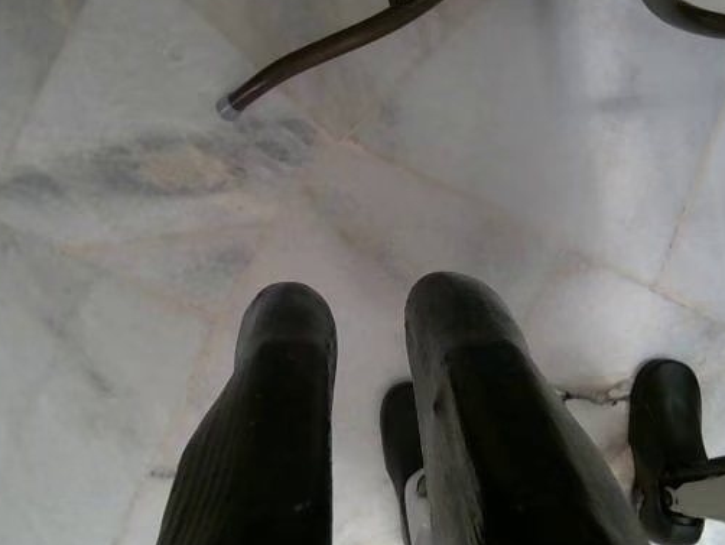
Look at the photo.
How far is the spot at (36, 175) from where the picture was taken? No need to be exact. Tell me briefly.
Around 27 inches.
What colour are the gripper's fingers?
The gripper's fingers are black.
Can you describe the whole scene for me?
The camera looks down past two dark gripper fingers at a veined stone floor. Curved, dark metal legs come in at the top, and a pair of dark, rounded foot-like pieces with pale parts attached rest at the lower right. Nothing is held between the fingers.
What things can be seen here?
Two gripper fingers, curved metal legs, dark rounded feet, stone floor
Measure the straight-line distance from the spot at (705, 539) to the spot at (305, 197). No need to be exact. Tell me briefly.
23 inches or so.
